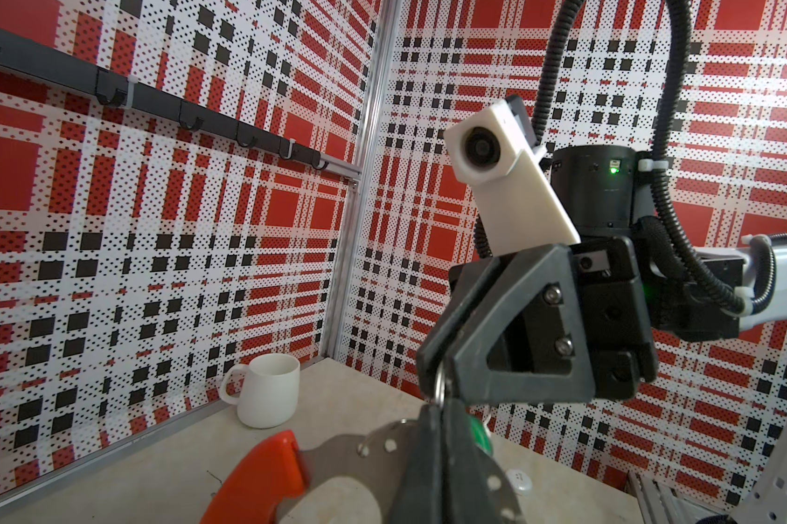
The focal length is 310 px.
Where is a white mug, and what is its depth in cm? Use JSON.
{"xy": [265, 402], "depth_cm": 52.4}
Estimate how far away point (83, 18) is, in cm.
34.0
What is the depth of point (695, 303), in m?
0.22
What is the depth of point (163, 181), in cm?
45.0
